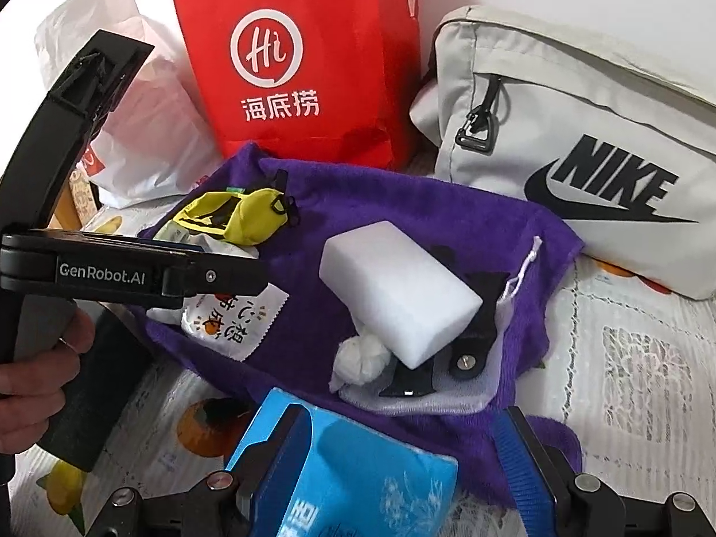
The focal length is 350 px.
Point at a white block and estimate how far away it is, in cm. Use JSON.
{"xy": [388, 281], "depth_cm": 18.7}
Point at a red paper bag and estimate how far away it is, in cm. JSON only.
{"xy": [299, 27], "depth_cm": 21.8}
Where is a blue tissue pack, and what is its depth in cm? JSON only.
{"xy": [369, 506], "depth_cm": 11.3}
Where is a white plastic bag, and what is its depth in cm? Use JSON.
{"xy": [152, 149], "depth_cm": 30.5}
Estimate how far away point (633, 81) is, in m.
0.176
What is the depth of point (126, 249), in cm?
9.5
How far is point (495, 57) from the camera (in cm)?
20.7
